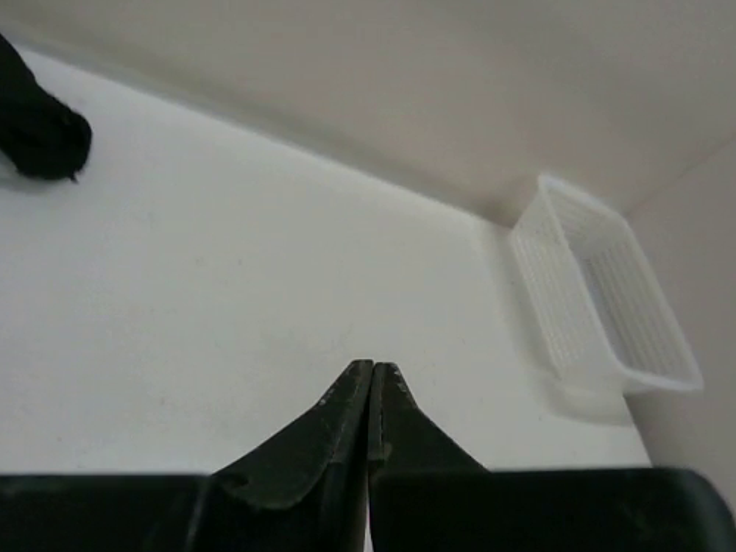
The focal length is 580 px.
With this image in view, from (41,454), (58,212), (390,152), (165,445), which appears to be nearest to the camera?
(41,454)

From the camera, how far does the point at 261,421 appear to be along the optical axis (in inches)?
19.79

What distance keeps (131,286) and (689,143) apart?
829 millimetres

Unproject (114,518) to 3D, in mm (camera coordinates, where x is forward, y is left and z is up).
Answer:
(32, 14, -14)

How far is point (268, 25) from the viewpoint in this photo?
641mm

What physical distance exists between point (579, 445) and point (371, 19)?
587 millimetres

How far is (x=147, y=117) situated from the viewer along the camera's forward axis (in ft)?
2.06

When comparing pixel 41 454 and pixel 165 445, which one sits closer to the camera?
pixel 41 454

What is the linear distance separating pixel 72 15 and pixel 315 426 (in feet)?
2.14

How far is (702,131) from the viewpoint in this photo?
864 mm

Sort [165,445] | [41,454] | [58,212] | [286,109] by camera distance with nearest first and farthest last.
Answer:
[41,454] → [165,445] → [58,212] → [286,109]

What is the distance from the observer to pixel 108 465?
41.4 cm

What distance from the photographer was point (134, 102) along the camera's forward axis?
0.63 metres

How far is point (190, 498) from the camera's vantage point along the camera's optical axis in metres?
0.03

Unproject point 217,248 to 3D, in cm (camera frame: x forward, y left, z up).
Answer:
(58.2, 15.0, 2.7)

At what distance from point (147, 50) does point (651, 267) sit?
821mm

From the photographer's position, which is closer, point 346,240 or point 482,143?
point 346,240

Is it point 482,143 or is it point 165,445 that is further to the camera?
point 482,143

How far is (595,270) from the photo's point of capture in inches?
40.15

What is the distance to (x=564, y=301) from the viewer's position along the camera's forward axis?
80.5 cm

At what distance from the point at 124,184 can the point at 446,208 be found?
472mm

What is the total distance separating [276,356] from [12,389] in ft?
0.71

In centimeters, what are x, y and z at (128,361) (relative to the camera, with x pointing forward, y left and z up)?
(46.7, 19.4, -7.0)
